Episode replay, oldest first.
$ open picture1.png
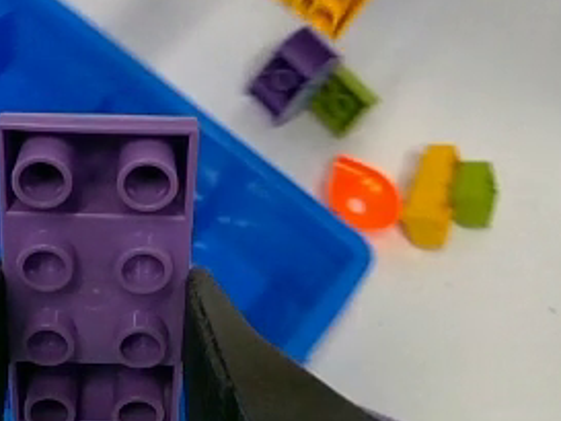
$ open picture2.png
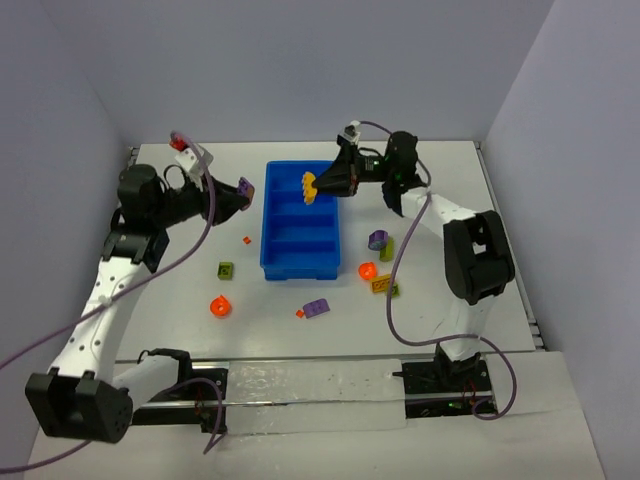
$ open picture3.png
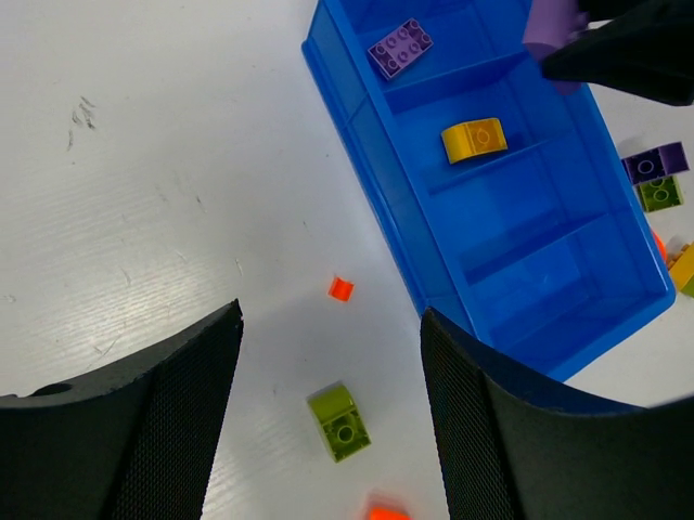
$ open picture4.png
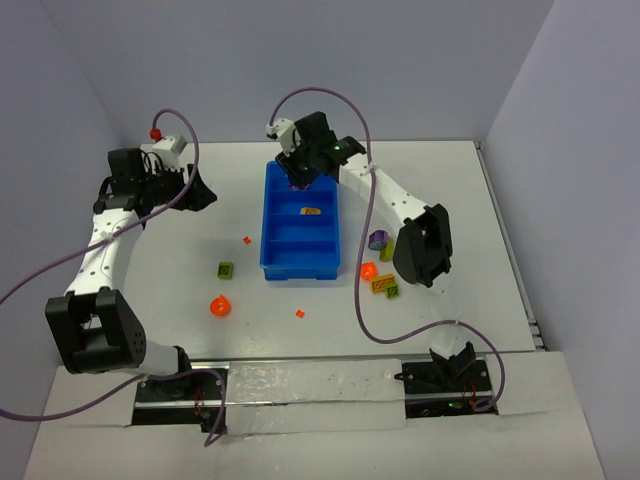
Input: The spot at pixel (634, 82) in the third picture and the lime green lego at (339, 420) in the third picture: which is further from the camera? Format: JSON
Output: {"result": "lime green lego at (339, 420) in the third picture"}
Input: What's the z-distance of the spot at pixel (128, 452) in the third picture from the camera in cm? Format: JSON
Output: {"result_cm": 7.5}
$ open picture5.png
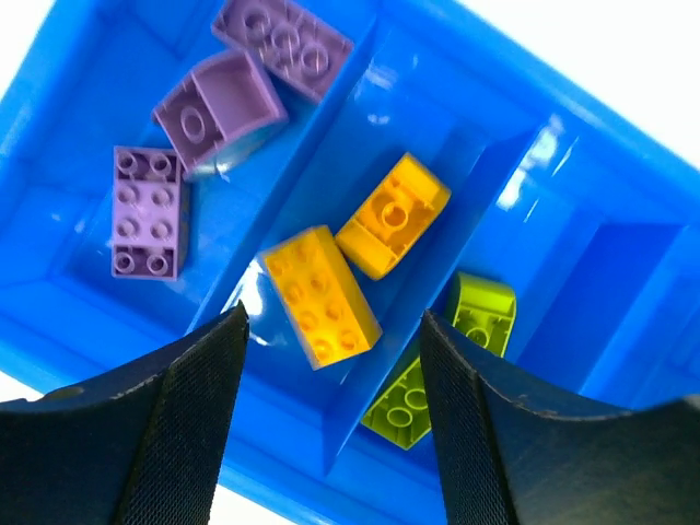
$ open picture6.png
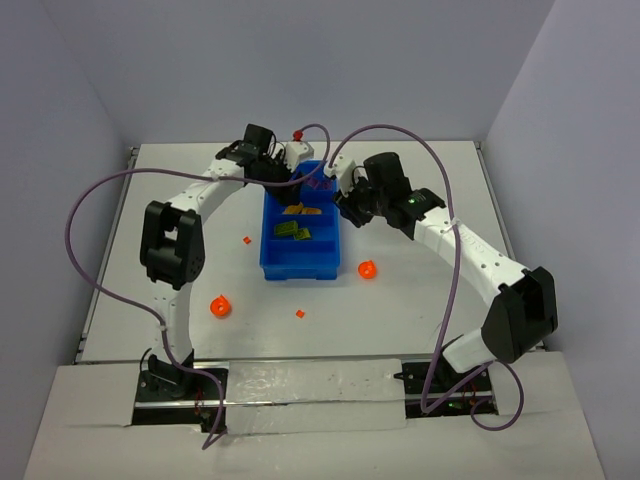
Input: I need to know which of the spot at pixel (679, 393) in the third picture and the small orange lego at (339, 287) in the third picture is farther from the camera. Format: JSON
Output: {"result": "spot at pixel (679, 393) in the third picture"}
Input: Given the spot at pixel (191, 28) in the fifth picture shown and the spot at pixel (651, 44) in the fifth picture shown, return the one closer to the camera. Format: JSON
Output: {"result": "spot at pixel (191, 28) in the fifth picture shown"}
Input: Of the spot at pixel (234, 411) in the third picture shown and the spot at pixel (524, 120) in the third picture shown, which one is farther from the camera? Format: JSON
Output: {"result": "spot at pixel (524, 120) in the third picture shown"}
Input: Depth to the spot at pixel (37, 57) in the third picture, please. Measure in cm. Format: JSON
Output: {"result_cm": 31.2}
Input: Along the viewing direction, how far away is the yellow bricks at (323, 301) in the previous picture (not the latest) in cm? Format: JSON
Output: {"result_cm": 20.7}
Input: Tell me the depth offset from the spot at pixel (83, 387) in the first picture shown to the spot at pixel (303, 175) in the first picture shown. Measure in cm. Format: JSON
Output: {"result_cm": 40.4}
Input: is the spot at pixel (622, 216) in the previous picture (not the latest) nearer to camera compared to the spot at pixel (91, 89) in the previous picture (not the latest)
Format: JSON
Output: {"result": false}
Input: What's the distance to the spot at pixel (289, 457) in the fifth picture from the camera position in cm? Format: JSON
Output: {"result_cm": 18.4}
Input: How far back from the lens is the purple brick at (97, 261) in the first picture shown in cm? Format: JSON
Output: {"result_cm": 13.5}
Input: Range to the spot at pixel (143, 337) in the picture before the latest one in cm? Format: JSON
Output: {"result_cm": 21.1}
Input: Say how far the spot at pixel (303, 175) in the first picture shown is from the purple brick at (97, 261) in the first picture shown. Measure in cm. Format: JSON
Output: {"result_cm": 41.9}
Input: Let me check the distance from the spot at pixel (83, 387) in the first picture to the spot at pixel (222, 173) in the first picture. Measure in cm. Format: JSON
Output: {"result_cm": 31.0}
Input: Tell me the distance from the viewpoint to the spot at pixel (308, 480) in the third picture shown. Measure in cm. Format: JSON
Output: {"result_cm": 33.3}
